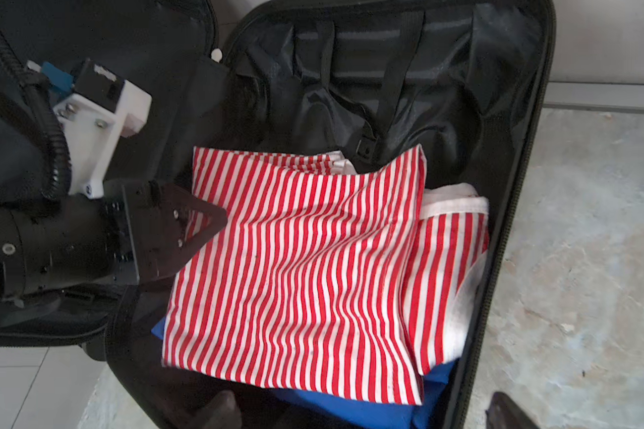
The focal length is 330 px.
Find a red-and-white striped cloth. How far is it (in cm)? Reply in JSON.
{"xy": [283, 313], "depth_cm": 28.0}
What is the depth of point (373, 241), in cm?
24.9
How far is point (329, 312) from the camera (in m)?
0.26
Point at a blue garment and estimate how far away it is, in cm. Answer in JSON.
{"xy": [389, 418], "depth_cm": 22.5}
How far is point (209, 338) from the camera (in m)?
0.29
